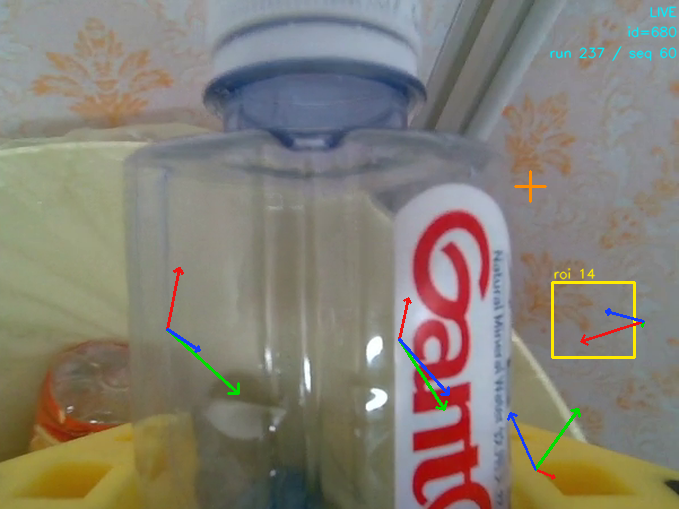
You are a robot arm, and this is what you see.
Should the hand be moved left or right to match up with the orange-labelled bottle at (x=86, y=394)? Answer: Left
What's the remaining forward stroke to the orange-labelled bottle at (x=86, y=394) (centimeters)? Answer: 9.5 centimetres
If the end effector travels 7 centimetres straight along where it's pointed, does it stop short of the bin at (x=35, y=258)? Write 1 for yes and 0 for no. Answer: 1
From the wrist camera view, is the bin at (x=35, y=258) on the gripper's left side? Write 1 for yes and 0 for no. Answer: 1
